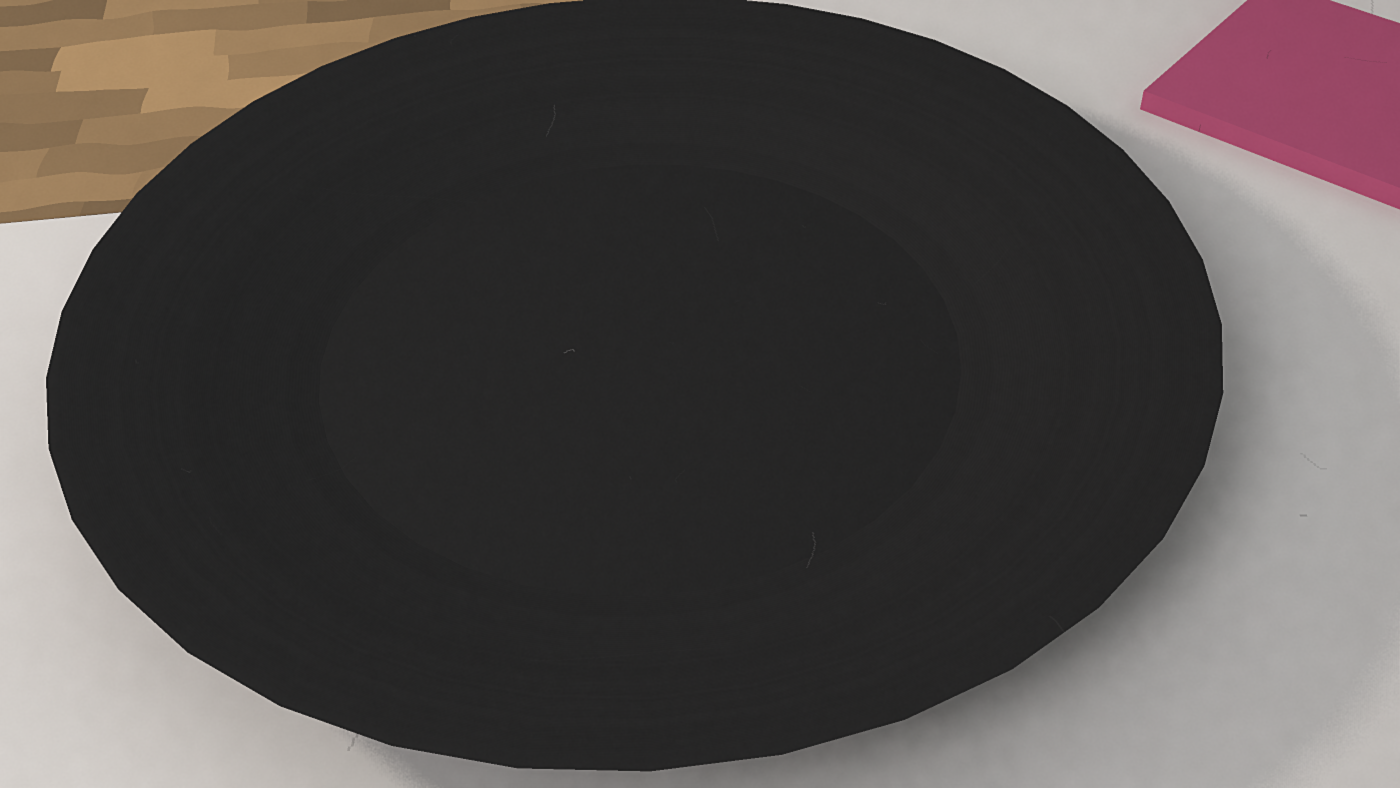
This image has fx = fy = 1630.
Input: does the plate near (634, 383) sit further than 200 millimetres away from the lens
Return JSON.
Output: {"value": true}
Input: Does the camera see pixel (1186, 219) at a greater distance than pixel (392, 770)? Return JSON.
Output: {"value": true}
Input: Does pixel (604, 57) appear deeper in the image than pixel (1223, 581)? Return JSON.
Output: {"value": true}
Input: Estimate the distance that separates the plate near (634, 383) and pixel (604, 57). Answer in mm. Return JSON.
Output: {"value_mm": 127}
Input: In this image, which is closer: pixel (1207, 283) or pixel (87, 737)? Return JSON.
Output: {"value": "pixel (87, 737)"}
